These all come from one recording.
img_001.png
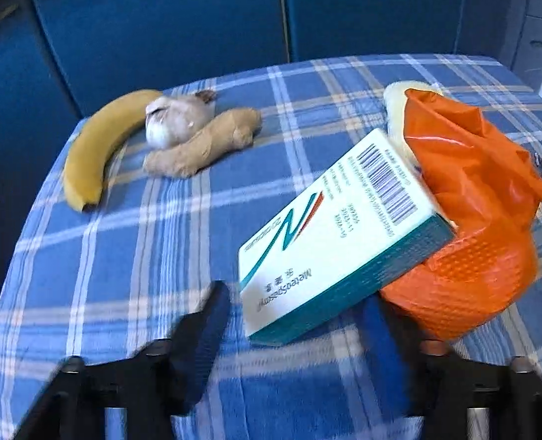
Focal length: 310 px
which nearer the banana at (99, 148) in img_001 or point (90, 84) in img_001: The banana at (99, 148) in img_001.
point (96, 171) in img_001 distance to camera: 8.3 inches.
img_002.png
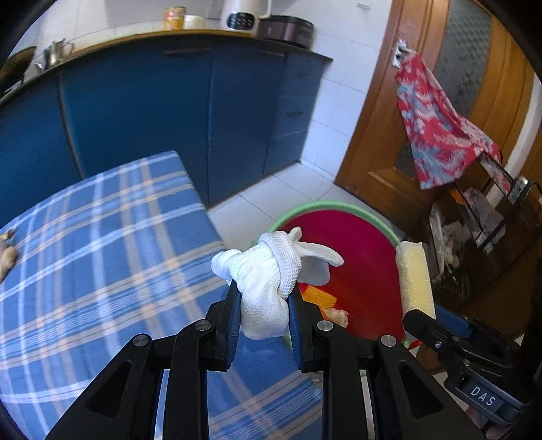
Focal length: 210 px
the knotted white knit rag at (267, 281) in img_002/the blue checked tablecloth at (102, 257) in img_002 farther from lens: The blue checked tablecloth.
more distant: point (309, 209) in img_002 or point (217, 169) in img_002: Point (217, 169) in img_002.
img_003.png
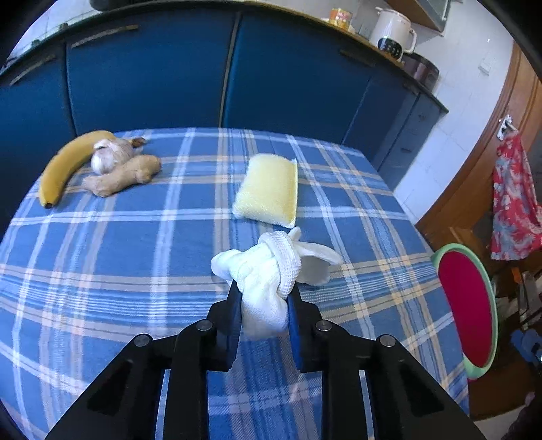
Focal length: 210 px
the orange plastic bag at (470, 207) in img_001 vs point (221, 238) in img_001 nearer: The orange plastic bag at (470, 207) in img_001.
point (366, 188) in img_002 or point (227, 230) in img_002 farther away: Point (366, 188) in img_002.
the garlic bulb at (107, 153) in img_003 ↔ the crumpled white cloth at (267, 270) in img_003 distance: 8.3 inches.
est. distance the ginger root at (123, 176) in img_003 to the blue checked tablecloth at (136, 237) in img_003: 2.8 inches.
